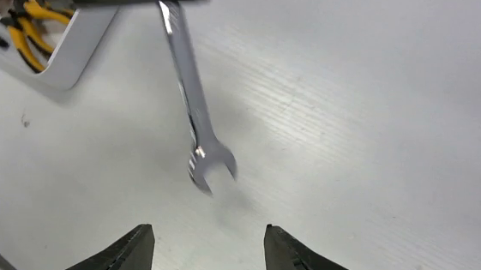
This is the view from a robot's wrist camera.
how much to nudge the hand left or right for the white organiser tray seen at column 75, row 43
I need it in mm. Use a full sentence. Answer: Seen from the wrist camera, the white organiser tray seen at column 75, row 43 is offset from the fingertips by 134 mm to the left.
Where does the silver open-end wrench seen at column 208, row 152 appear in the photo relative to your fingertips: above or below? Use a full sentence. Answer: In the photo, the silver open-end wrench seen at column 208, row 152 is above the fingertips.
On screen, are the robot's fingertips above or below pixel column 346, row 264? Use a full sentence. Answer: In the 2D image, the robot's fingertips are above pixel column 346, row 264.
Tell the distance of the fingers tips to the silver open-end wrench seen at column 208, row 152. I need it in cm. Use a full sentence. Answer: The silver open-end wrench seen at column 208, row 152 is located 11.6 cm from the end effector's fingertips.
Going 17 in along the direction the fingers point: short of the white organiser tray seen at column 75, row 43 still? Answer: No.
